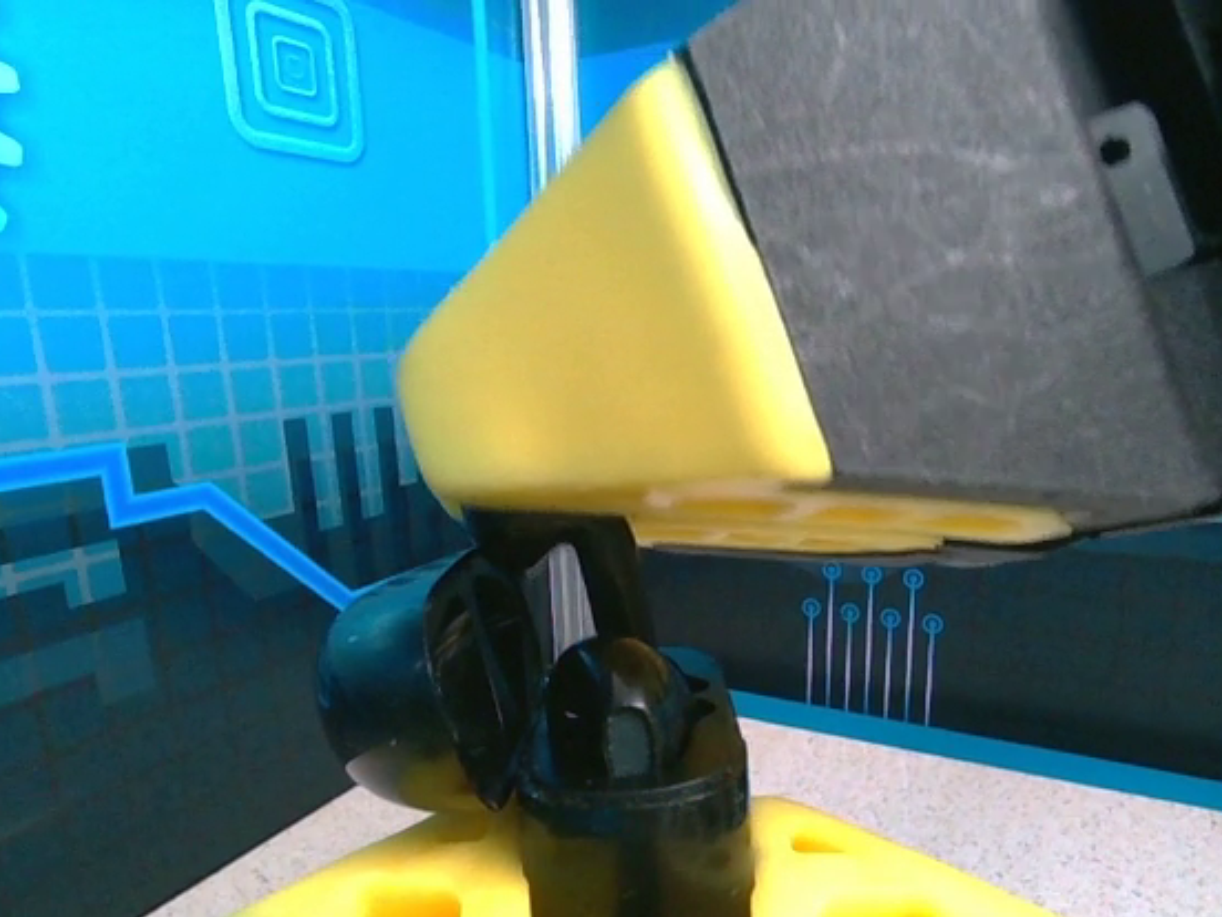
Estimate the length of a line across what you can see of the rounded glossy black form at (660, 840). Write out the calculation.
Real size ≈ 1.8 cm
Opposite edges: (521, 847), (749, 837)
Size in pixels = √((749 − 521)² + (847 − 837)²) = 228 px
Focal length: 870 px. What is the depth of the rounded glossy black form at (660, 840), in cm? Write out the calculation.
Depth = focal length × real size ÷ size in pixels = 870 × 1.8 ÷ 228 = 6.9 cm
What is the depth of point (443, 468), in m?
0.078
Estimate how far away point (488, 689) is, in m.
0.080
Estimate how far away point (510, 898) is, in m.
0.067
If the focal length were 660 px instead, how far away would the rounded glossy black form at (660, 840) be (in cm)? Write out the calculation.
Depth = focal length × real size ÷ size in pixels = 660 × 1.8 ÷ 228 = 5.2 cm
